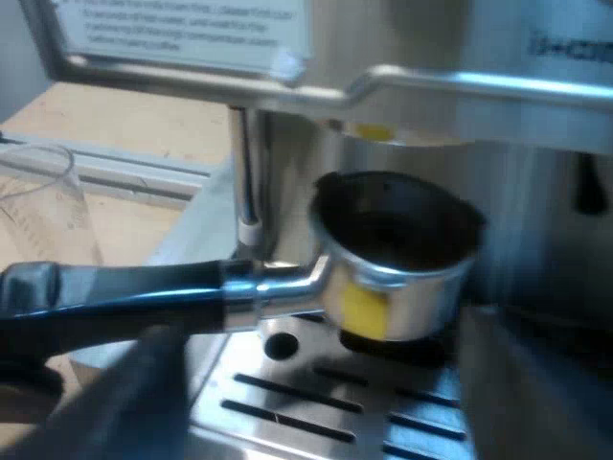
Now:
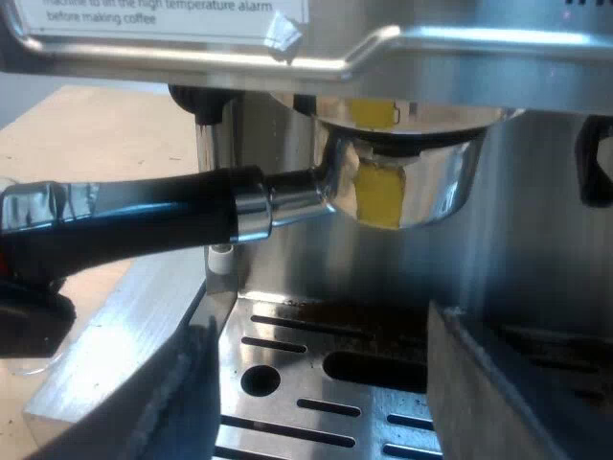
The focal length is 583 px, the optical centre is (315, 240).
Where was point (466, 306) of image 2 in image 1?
[481, 288]
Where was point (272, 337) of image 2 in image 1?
hidden
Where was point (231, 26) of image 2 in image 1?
[245, 56]
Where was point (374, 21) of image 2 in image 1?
[369, 61]
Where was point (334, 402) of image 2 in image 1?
[348, 372]
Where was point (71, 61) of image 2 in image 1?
[108, 78]
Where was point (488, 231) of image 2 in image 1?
[506, 220]
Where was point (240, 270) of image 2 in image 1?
[270, 242]
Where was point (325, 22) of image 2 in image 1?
[327, 58]
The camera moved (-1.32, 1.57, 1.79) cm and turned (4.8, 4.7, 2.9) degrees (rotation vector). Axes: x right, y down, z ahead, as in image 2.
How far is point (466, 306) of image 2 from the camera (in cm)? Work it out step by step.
In image 1: (481, 288)
Lens distortion: small
Without the rotation = (481, 288) rotated by (-4.8, -4.7, -2.9) degrees = (435, 329)
Disparity in x = 435 - 466 = -31 px
Pixels from centre = 435 - 315 = 120 px
Depth = (focal length * move right - pixels from centre * move ahead) / disparity = (583 * (-1.32) - 120 * 1.79) / (-31) = (-769.56 - 214.8) / (-31) = -984.36 / (-31) = 31.8 cm
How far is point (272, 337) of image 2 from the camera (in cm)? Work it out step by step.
In image 1: hidden, so can't triangulate
Estimated depth: about 30.7 cm
